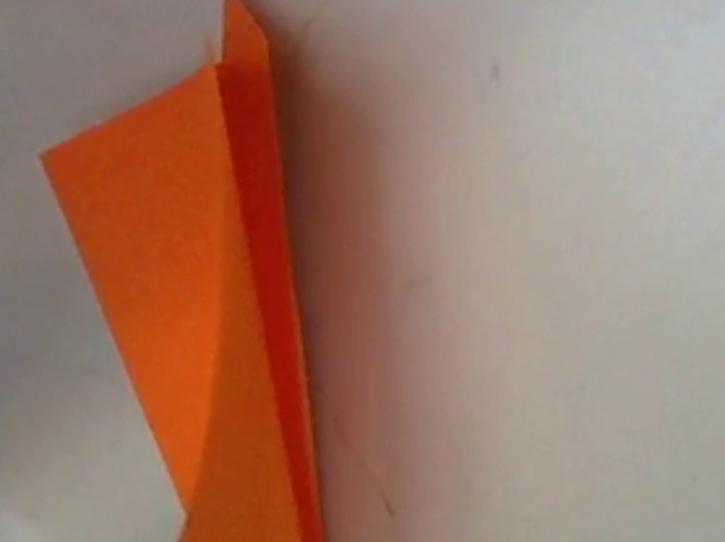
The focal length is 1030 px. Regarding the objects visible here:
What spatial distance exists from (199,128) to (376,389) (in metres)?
0.06

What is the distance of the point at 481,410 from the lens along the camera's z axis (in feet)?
0.51

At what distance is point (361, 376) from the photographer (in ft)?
0.57

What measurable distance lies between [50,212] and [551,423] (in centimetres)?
14.8

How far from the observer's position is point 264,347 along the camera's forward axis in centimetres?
18.4

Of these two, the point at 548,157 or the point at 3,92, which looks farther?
the point at 3,92

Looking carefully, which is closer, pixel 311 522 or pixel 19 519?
pixel 311 522

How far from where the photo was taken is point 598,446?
13.9 cm

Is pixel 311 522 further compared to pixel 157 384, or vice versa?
pixel 157 384

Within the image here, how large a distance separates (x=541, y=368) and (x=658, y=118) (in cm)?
4.0

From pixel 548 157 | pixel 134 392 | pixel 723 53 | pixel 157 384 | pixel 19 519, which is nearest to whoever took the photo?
pixel 723 53

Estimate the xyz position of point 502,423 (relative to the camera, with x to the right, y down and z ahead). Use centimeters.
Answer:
(2.1, 2.3, 15.2)

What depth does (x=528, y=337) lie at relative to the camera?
14.3cm

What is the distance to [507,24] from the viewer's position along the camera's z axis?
0.13m

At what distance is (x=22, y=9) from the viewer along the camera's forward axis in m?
0.23

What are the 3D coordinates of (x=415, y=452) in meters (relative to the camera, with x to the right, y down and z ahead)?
(0.009, 0.030, 0.168)

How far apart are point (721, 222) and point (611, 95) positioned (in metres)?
0.02

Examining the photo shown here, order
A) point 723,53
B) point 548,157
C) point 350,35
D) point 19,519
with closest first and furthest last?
point 723,53
point 548,157
point 350,35
point 19,519

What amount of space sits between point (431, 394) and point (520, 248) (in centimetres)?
3.3

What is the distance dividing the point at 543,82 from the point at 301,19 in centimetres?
4.6

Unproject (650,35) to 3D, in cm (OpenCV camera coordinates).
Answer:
(3.2, -2.6, 11.7)

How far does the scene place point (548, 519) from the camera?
5.91 inches

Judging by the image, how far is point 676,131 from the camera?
11.8cm
